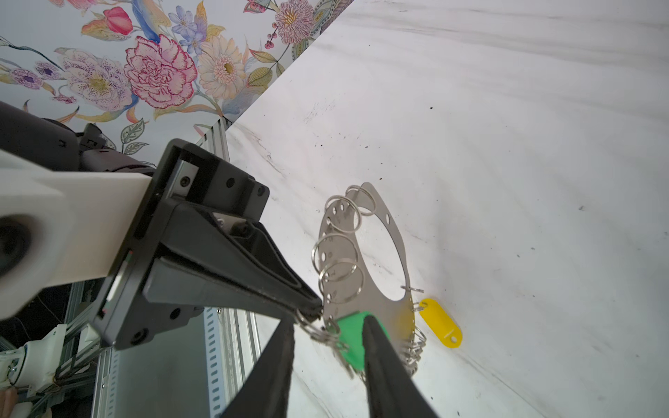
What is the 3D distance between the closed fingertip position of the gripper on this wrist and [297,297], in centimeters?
2.1

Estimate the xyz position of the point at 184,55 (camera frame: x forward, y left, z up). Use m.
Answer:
(0.498, 0.300, 0.282)

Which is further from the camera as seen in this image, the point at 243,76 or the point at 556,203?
the point at 243,76

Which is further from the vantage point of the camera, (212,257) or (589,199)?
(589,199)

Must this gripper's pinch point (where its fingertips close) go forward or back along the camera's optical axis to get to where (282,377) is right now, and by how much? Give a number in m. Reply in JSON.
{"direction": "back", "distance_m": 0.020}

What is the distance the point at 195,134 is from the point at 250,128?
0.691ft

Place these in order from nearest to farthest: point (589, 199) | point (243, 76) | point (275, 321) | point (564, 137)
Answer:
point (589, 199), point (564, 137), point (275, 321), point (243, 76)

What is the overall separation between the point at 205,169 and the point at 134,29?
503mm

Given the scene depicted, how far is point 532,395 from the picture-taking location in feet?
0.658

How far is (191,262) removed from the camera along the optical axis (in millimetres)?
115

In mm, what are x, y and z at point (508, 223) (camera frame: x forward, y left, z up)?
(242, -189, -26)

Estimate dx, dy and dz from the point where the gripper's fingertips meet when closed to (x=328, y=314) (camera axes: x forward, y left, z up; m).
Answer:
(0.018, -0.003, -0.002)

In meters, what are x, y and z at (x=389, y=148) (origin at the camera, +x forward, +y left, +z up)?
(0.338, -0.092, 0.066)

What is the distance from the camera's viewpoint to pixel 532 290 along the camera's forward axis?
21.8cm

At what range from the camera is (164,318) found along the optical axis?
13.2 cm

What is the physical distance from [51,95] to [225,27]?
0.376 metres

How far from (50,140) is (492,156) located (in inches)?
14.83

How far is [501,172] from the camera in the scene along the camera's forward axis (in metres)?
0.258

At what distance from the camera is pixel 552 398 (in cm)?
19.4

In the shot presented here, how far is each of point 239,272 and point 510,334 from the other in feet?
0.835

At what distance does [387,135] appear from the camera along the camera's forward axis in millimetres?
346

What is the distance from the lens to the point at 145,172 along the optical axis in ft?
0.532

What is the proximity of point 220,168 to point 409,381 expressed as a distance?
0.133 m

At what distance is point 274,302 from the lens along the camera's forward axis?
0.109 meters

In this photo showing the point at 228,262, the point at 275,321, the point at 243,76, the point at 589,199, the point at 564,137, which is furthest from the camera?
the point at 243,76

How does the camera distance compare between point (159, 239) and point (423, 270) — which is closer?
point (159, 239)

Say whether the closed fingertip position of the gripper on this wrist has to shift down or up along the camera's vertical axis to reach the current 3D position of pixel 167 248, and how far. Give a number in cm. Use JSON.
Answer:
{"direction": "up", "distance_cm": 2.8}
